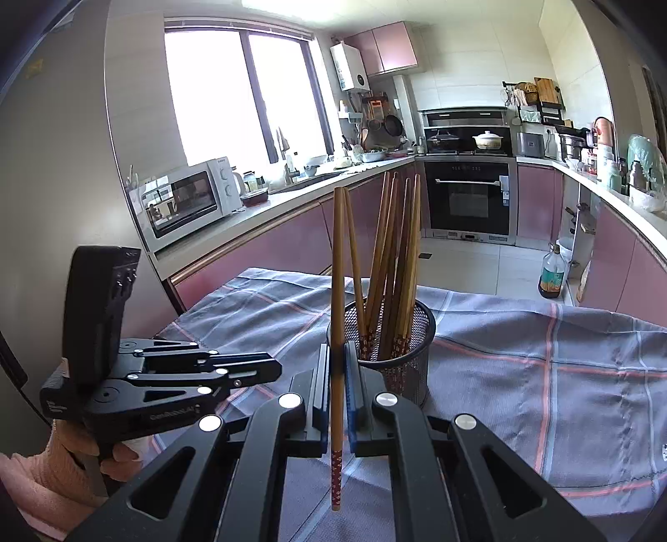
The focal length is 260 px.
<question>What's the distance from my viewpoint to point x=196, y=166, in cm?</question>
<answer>Measured from the camera, point x=196, y=166 is 77.2 cm away.</answer>
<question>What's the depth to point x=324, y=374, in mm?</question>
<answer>Looking through the camera, point x=324, y=374 is about 95 mm away.</answer>
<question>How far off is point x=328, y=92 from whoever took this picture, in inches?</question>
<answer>The camera sees point x=328, y=92 at a depth of 71.6 in.</answer>
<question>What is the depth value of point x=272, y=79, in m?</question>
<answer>In this image, the depth of point x=272, y=79 is roughly 1.460 m.</answer>
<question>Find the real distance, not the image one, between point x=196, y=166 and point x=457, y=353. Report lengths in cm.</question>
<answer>Point x=196, y=166 and point x=457, y=353 are 98.3 cm apart.</answer>
